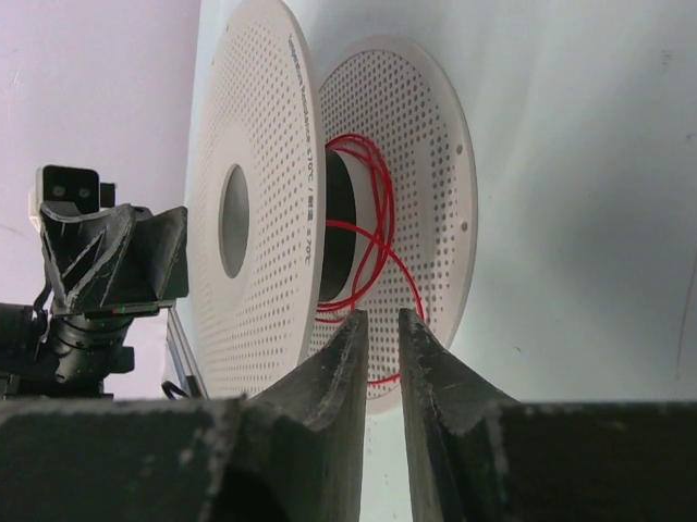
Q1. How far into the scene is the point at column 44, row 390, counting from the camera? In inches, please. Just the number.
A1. 15.4

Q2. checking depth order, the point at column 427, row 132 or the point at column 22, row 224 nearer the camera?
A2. point at column 427, row 132

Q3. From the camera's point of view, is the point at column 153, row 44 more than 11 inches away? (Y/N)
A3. Y

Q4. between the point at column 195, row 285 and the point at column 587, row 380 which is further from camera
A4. point at column 195, row 285

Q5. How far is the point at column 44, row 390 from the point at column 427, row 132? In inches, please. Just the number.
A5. 14.7

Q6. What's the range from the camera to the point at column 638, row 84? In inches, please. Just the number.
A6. 4.6

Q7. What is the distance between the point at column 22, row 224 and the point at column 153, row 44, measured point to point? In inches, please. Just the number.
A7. 12.1

